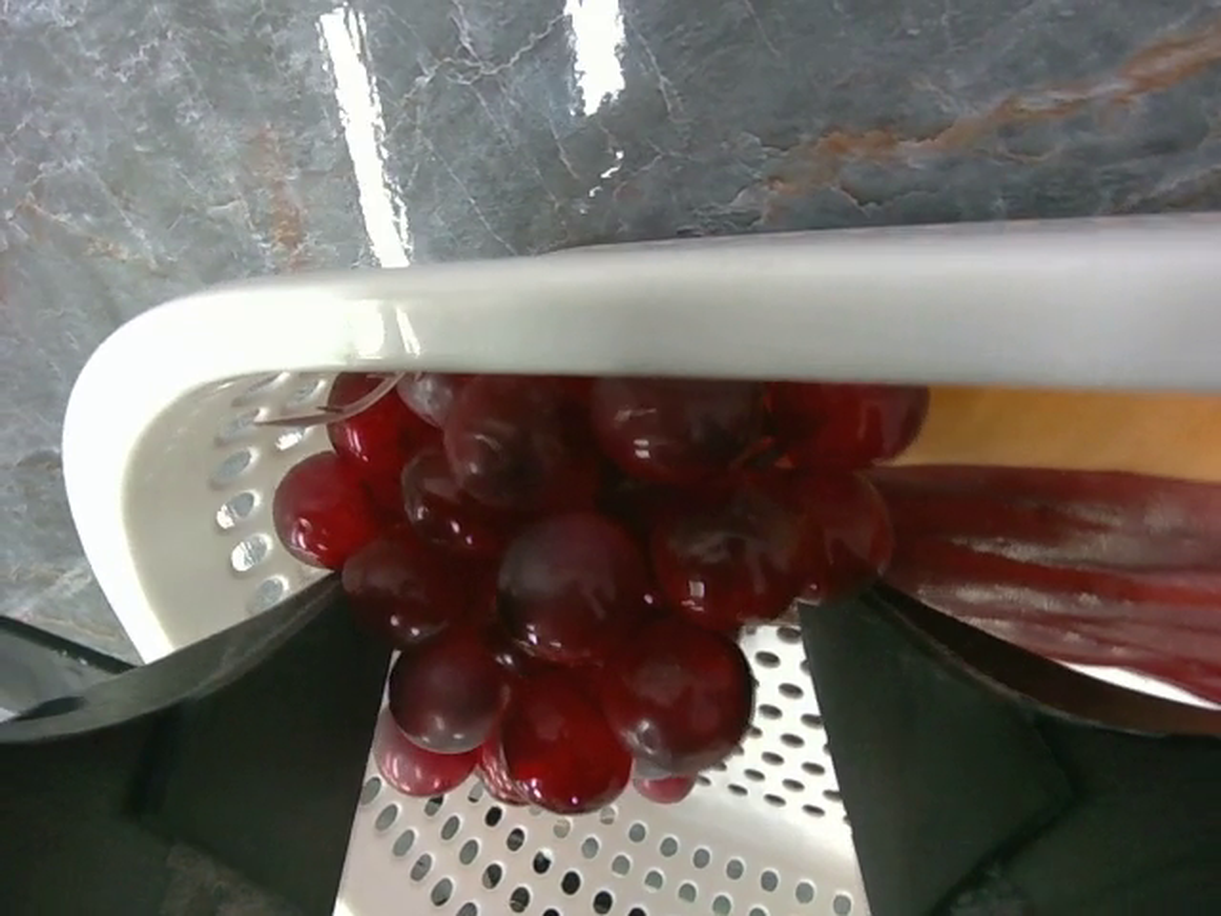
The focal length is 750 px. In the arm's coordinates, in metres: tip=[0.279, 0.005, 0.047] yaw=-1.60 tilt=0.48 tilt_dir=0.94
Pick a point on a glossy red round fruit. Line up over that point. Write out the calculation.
Glossy red round fruit: pixel (565, 762)
Spot straight below the gripper: (597, 563)
Gap right in the image ≈ 0.014 m (measured parallel to the ground, though from here the point appears left of the landing spot)
Gap up in the image ≈ 0.003 m
Image right, in the arm's axes = (cos(yaw), sin(yaw)) = (cos(-1.60), sin(-1.60)) = (-0.029, -1.000)
Image up, in the arm's axes = (-sin(yaw), cos(yaw)) = (1.000, -0.029)
Move = gap right × image right + gap up × image up = 0.014 × (-0.029, -1.000) + 0.003 × (1.000, -0.029) = (0.003, -0.014) m
Goal = tip + move = (0.279, 0.005) + (0.003, -0.014) = (0.282, -0.009) m
Distance to move = √(0.003² + (-0.014)²) = 0.014 m
Lined up before moving (within 0.02 m)? 0.014 < 0.02, so yes
